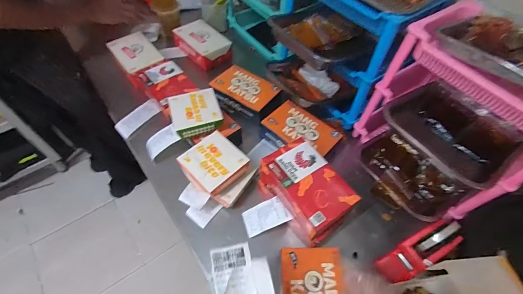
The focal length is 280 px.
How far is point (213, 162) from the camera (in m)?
0.565
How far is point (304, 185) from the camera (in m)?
0.517
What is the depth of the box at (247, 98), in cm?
78.0
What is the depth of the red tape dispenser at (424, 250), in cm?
52.4
